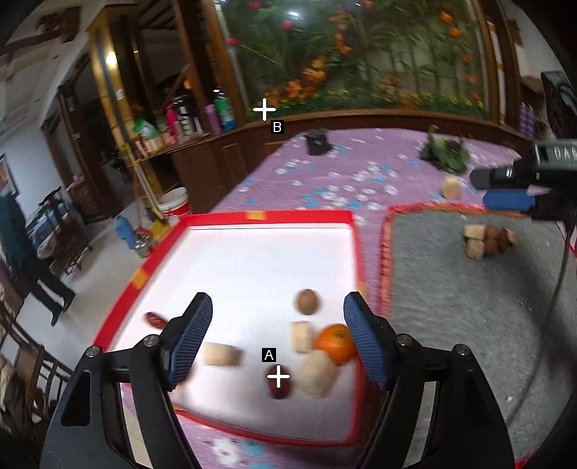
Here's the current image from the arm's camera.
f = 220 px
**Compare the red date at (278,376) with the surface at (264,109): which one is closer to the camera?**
the red date at (278,376)

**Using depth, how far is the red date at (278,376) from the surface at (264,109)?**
~154.2 centimetres

